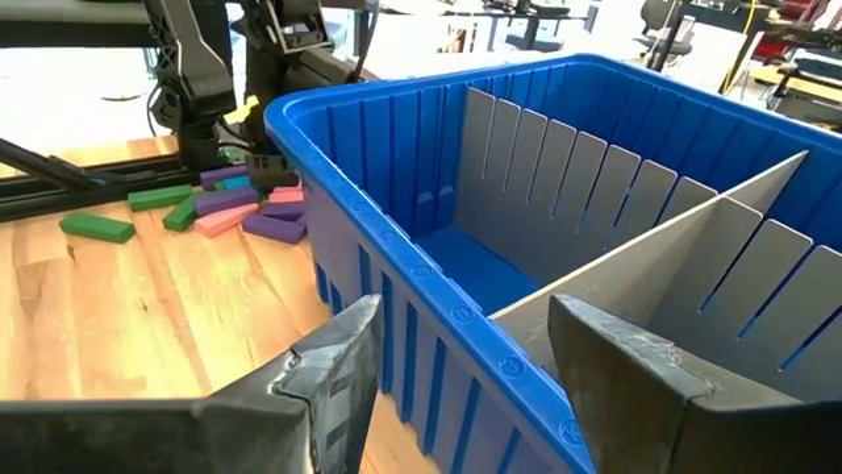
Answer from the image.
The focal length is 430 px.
Centering the tool tip on the grey slotted divider located at (571, 191) calls for a sideways translation of 12.6 cm to the right.
The grey slotted divider located at (571, 191) sits 40.9 cm from the camera.
